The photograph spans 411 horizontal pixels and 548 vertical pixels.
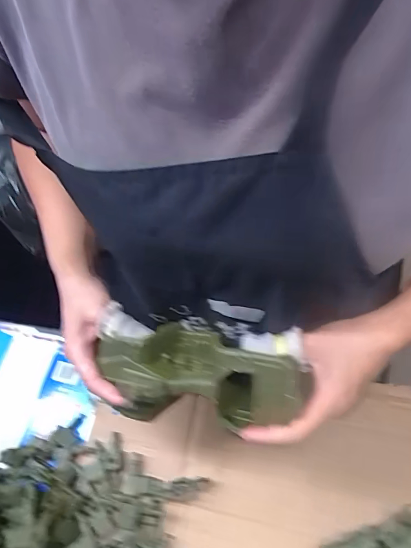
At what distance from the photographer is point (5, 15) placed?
0.21 m

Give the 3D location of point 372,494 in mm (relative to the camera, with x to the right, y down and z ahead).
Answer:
(194, 255, 443)

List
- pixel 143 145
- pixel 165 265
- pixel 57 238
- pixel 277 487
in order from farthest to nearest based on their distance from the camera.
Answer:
pixel 277 487 → pixel 57 238 → pixel 165 265 → pixel 143 145

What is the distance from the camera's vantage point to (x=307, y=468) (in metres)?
0.48

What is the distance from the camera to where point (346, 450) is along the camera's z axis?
477 mm

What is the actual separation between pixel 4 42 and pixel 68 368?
421 millimetres

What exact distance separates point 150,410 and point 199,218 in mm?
193

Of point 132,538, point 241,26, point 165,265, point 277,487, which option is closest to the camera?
point 241,26

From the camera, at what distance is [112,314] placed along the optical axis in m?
0.34

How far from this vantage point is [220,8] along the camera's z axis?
0.531ft

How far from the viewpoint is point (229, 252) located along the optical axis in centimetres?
23.9

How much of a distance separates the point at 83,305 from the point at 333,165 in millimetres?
248

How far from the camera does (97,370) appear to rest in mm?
329

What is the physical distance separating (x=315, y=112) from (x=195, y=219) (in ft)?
0.29

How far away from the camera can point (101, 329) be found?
0.33 meters

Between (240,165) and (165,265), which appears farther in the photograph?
(165,265)

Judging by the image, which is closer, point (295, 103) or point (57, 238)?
point (295, 103)

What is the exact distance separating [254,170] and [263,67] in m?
0.05

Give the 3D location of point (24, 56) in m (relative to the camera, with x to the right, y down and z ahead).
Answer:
(-0.110, -0.131, 0.231)

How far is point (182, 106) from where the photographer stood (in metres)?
0.20

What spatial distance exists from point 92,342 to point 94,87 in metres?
0.21

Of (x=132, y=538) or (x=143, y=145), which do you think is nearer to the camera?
(x=143, y=145)

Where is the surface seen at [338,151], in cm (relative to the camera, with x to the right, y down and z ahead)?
(6.3, -5.8, 18.1)
